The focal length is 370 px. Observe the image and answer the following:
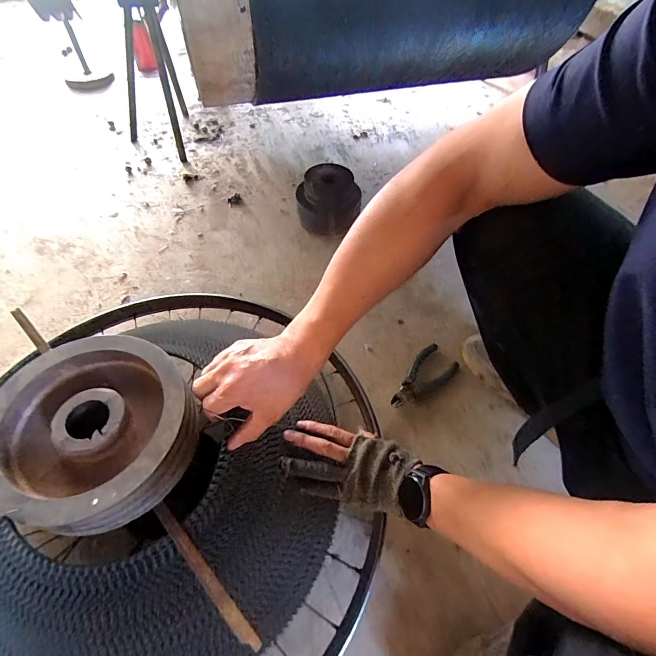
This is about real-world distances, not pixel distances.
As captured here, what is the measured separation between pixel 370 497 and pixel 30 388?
0.397m

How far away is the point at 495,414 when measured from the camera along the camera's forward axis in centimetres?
63.4

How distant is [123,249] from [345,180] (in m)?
0.546

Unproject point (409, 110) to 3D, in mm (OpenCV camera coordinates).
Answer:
(287, -767, 1292)

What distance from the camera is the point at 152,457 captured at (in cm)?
34.8

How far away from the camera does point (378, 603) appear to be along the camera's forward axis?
49.5 cm

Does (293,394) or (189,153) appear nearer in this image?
(293,394)

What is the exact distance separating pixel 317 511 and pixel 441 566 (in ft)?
0.660

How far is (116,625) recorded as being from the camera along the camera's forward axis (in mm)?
359

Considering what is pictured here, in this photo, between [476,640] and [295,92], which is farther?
[295,92]

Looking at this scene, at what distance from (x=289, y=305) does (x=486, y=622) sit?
596 millimetres

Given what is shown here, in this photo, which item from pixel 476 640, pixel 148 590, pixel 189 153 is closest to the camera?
pixel 148 590

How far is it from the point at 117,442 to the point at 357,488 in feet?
0.899

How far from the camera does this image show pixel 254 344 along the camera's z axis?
1.327 ft

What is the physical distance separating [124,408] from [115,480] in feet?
0.261

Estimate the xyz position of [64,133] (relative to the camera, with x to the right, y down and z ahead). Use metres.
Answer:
(-0.860, -0.634, 1.197)

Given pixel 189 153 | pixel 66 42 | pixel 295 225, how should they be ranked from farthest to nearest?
pixel 66 42 > pixel 189 153 > pixel 295 225

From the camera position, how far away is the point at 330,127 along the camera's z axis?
120.7 centimetres

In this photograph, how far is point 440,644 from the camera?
448 millimetres

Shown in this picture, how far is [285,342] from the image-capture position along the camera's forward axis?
0.390 meters

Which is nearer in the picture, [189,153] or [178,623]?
[178,623]

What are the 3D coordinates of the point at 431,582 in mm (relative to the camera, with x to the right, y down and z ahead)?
(141, 347, 499)

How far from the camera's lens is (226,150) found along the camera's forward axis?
1.110 metres
